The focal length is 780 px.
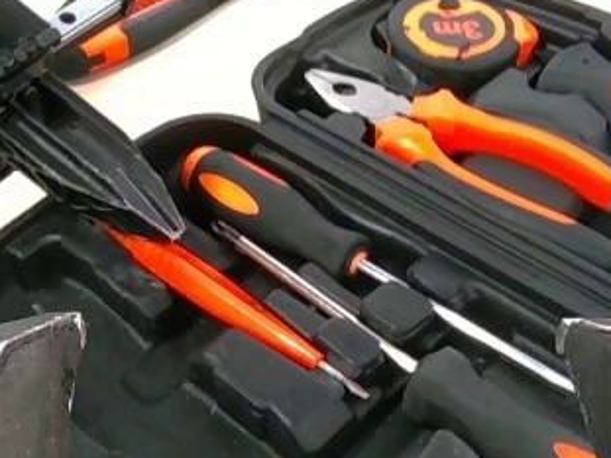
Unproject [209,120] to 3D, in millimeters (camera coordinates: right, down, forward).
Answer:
(-38, -42, 315)

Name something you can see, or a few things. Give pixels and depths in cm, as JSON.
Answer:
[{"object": "tape measure", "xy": [458, 32], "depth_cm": 35.4}]

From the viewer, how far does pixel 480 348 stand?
0.803ft

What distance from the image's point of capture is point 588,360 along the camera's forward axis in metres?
0.098

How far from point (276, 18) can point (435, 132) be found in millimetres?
146

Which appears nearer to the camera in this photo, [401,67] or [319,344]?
[319,344]

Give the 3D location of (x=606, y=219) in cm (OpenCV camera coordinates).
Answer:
(10.6, -0.3, 28.3)

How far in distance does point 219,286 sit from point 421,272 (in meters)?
0.067

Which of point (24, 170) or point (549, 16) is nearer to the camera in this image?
point (24, 170)

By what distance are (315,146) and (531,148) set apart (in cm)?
8.0

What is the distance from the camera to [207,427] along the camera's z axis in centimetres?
23.8

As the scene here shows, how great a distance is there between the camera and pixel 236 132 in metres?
0.314

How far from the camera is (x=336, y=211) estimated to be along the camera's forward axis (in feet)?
0.939

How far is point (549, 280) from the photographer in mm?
251

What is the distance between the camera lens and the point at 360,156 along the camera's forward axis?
29.5 cm

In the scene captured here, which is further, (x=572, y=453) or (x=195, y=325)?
(x=195, y=325)

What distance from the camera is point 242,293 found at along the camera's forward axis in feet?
0.833

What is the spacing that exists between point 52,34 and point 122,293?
8.5 cm
